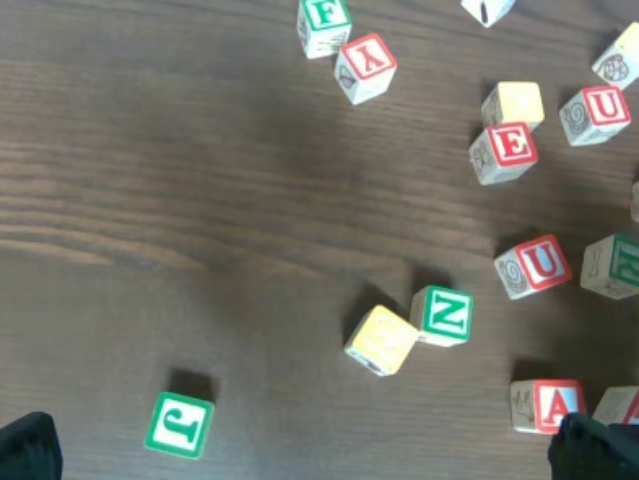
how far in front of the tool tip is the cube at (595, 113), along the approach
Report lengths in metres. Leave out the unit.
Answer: 0.303
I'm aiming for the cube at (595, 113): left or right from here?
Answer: right
